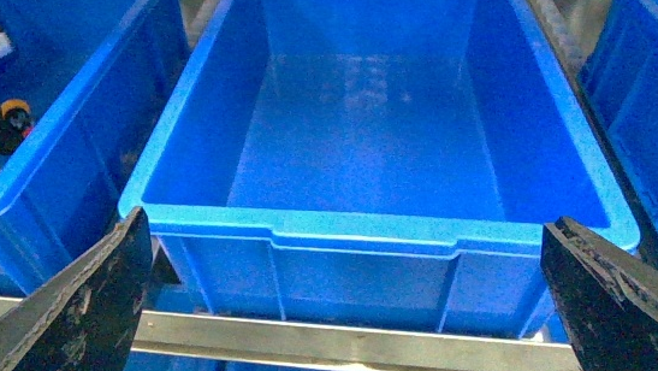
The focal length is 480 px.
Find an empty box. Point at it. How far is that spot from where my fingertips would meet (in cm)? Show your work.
Where the fingertips would meet: at (342, 232), depth: about 10.0 cm
Empty box: at (461, 234), depth: about 30.7 cm
Ahead = object depth - fingertip depth = 30.7 - 10.0 = 20.7 cm
Right of the fingertips: about 9.3 cm
Down from the fingertips: about 4.8 cm
Straight-line distance = sqrt(ahead^2 + right^2 + down^2) = sqrt(20.7^2 + 9.3^2 + 4.8^2) = 23.2 cm
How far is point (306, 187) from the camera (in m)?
0.574
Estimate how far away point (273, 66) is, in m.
0.776
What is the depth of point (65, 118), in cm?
42.1
